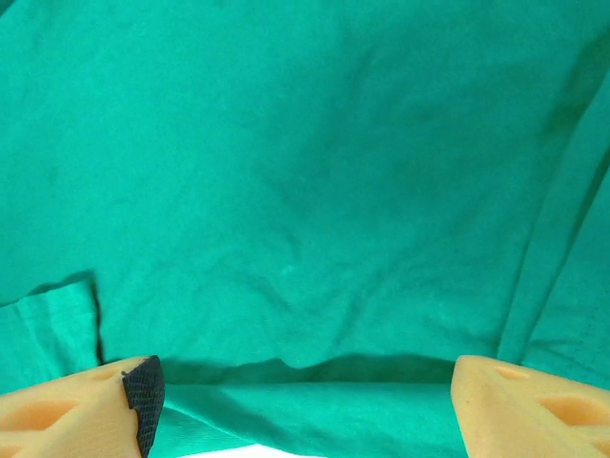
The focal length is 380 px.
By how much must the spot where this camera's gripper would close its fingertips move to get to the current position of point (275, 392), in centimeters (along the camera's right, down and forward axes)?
(-1.5, 4.4, 9.3)

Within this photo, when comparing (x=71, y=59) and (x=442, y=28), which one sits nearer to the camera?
(x=442, y=28)

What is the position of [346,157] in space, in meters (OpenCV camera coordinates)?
(0.020, -0.037, 0.185)

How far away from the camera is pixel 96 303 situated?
25.8 cm

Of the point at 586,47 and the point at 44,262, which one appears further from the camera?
the point at 44,262

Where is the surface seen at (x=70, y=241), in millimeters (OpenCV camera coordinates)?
(-175, 7, 277)

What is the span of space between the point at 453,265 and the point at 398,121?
70 millimetres

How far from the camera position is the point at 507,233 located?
0.150 meters

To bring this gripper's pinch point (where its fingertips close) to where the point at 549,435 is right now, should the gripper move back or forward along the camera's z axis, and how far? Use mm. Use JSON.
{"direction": "back", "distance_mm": 35}

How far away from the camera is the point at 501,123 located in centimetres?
15.4

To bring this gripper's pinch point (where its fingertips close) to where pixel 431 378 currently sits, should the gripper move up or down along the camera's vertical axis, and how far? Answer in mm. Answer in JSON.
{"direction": "down", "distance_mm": 26}

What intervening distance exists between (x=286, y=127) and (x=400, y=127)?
0.062 m

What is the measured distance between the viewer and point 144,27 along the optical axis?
0.261 metres

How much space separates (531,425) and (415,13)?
17.7 cm

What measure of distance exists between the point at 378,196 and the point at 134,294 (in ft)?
0.555

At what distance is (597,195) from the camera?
137 millimetres

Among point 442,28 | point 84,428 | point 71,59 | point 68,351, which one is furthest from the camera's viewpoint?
point 71,59

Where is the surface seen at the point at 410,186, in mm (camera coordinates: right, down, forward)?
(47, -21, 169)

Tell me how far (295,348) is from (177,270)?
0.090m

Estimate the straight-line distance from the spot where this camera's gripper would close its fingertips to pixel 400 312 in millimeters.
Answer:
83

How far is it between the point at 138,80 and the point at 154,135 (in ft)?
0.150

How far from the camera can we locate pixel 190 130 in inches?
9.18

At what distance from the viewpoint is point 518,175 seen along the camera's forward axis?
15.0 cm

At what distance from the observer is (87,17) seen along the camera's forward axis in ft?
0.958

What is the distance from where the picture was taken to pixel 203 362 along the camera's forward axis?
212mm

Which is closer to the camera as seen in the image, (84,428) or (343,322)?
(84,428)

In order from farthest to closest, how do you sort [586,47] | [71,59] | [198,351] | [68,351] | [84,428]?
[71,59] > [68,351] > [198,351] > [586,47] > [84,428]
